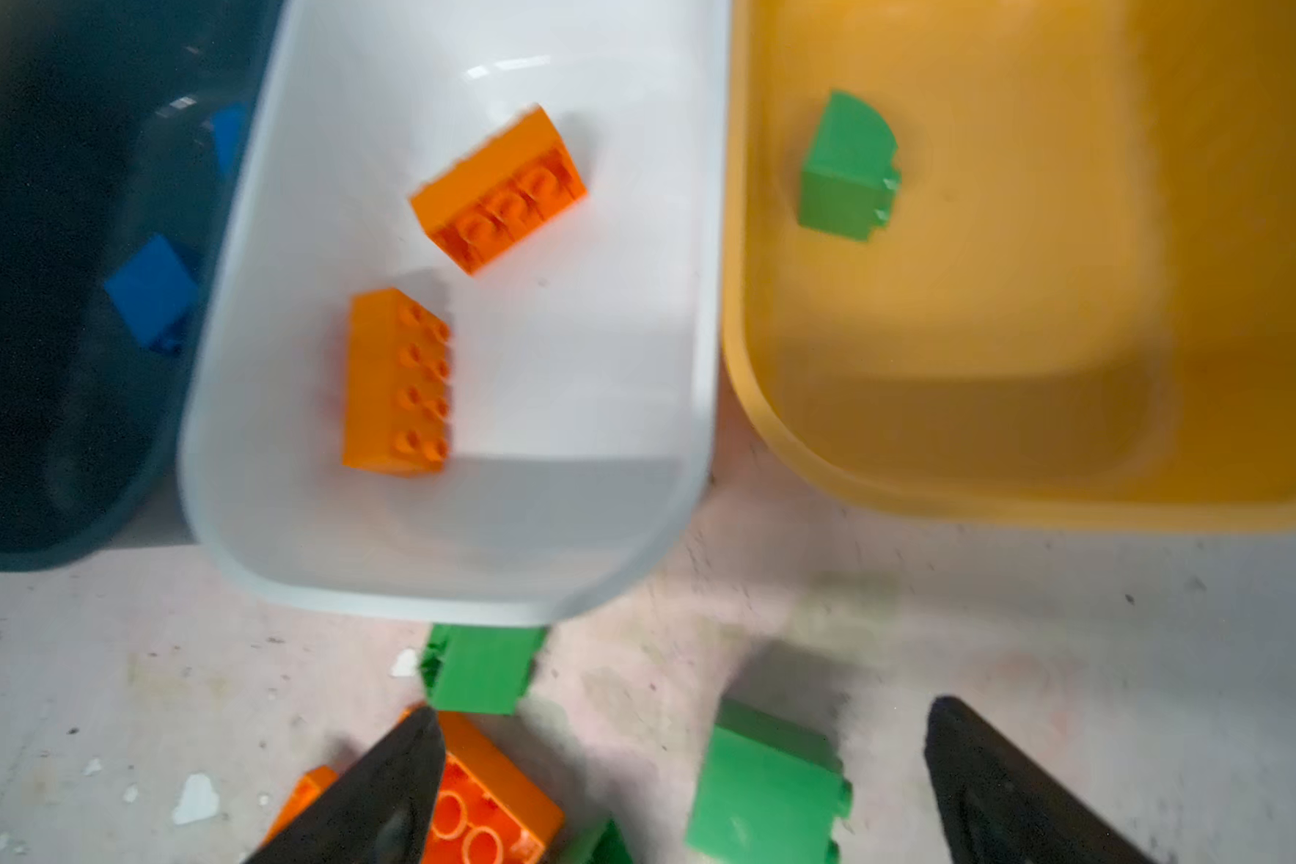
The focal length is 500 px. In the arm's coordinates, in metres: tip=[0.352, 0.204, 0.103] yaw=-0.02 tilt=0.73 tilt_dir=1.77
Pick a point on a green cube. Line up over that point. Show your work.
Green cube: pixel (772, 788)
Going straight down, the gripper lands at: (718, 652)
Offset right in the picture ≈ 0.018 m
Offset up in the picture ≈ -0.030 m
Picture right, in the arm's axes = (cos(yaw), sin(yaw)) = (cos(-0.02), sin(-0.02)) = (1.000, -0.020)
Picture up, in the arm's axes = (-sin(yaw), cos(yaw)) = (0.020, 1.000)
Move = offset right * picture right + offset up * picture up = 0.018 * (1.000, -0.020) + (-0.030) * (0.020, 1.000) = (0.017, -0.030) m
New position = tip + move = (0.352, 0.204) + (0.017, -0.030) = (0.369, 0.174) m
Distance to move = sqrt(0.017^2 + (-0.030)^2) = 0.034 m
Lined up already (within 0.02 m)? 0.034 >= 0.02, so no
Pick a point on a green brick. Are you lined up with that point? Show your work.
Green brick: pixel (479, 660)
Going straight down, the gripper lands at: (718, 652)
Offset right in the picture ≈ -0.078 m
Offset up in the picture ≈ -0.001 m
Picture right, in the arm's axes = (cos(yaw), sin(yaw)) = (cos(-0.02), sin(-0.02)) = (1.000, -0.020)
Picture up, in the arm's axes = (-sin(yaw), cos(yaw)) = (0.020, 1.000)
Move = offset right * picture right + offset up * picture up = -0.078 * (1.000, -0.020) + (-0.001) * (0.020, 1.000) = (-0.078, 0.001) m
New position = tip + move = (0.352, 0.204) + (-0.078, 0.001) = (0.274, 0.205) m
Distance to move = sqrt((-0.078)^2 + 0.001^2) = 0.078 m
Lined up (within 0.02 m)? 0.078 >= 0.02, so no
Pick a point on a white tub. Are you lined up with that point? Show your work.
White tub: pixel (552, 513)
Going straight down, the gripper lands at: (718, 652)
Offset right in the picture ≈ -0.063 m
Offset up in the picture ≈ 0.047 m
Picture right, in the arm's axes = (cos(yaw), sin(yaw)) = (cos(-0.02), sin(-0.02)) = (1.000, -0.020)
Picture up, in the arm's axes = (-sin(yaw), cos(yaw)) = (0.020, 1.000)
Move = offset right * picture right + offset up * picture up = -0.063 * (1.000, -0.020) + 0.047 * (0.020, 1.000) = (-0.062, 0.048) m
New position = tip + move = (0.352, 0.204) + (-0.062, 0.048) = (0.290, 0.252) m
Distance to move = sqrt((-0.062)^2 + 0.048^2) = 0.078 m
Lined up (within 0.02 m)? 0.078 >= 0.02, so no
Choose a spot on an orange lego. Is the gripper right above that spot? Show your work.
Orange lego: pixel (503, 193)
Going straight down, the gripper lands at: (718, 652)
Offset right in the picture ≈ -0.079 m
Offset up in the picture ≈ 0.164 m
Picture right, in the arm's axes = (cos(yaw), sin(yaw)) = (cos(-0.02), sin(-0.02)) = (1.000, -0.020)
Picture up, in the arm's axes = (-sin(yaw), cos(yaw)) = (0.020, 1.000)
Move = offset right * picture right + offset up * picture up = -0.079 * (1.000, -0.020) + 0.164 * (0.020, 1.000) = (-0.076, 0.166) m
New position = tip + move = (0.352, 0.204) + (-0.076, 0.166) = (0.276, 0.370) m
Distance to move = sqrt((-0.076)^2 + 0.166^2) = 0.183 m
Lined up (within 0.02 m)? 0.183 >= 0.02, so no
